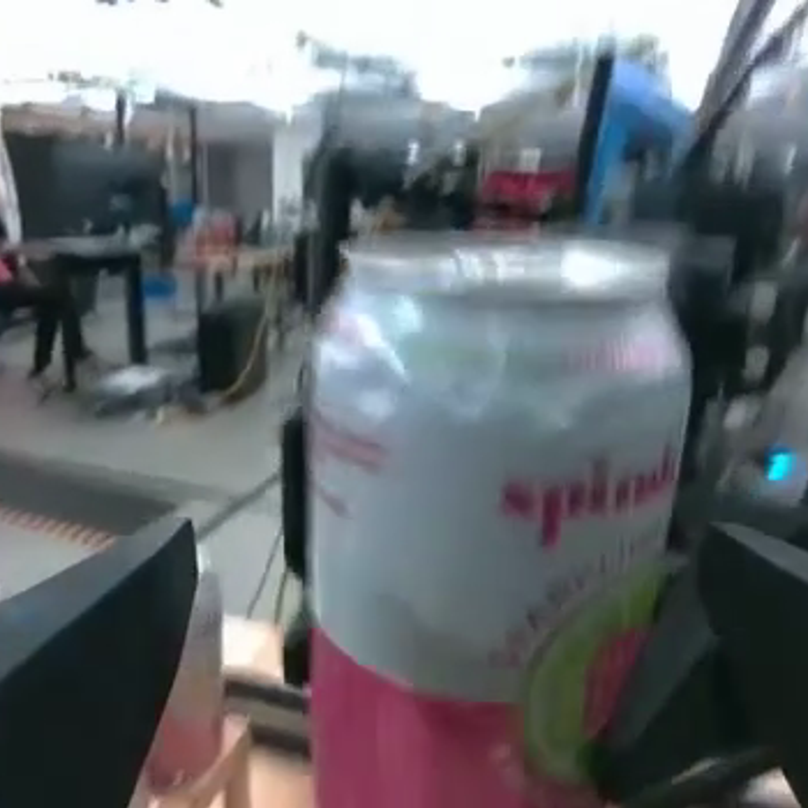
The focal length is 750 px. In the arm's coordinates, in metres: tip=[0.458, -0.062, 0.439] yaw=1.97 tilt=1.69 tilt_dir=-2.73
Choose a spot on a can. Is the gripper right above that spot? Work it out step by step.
Can: at (492, 488)
Where the gripper would land: (452, 552)
Gap right in the picture ≈ 0.004 m
Gap up in the picture ≈ -0.005 m (as if seen from straight overhead; perspective puts the point's pixel above the landing spot)
Picture right, in the arm's axes = (cos(yaw), sin(yaw)) = (cos(1.97), sin(1.97)) = (-0.389, 0.921)
Picture up, in the arm's axes = (-sin(yaw), cos(yaw)) = (-0.921, -0.389)
Move = gap right × picture right + gap up × picture up = 0.004 × (-0.389, 0.921) + (-0.005) × (-0.921, -0.389) = (0.003, 0.006) m
Goal = tip + move = (0.458, -0.062) + (0.003, 0.006) = (0.461, -0.056) m
Distance to move = √(0.003² + 0.006²) = 0.007 m
Lined up (within 0.02 m)? 0.007 < 0.02, so yes
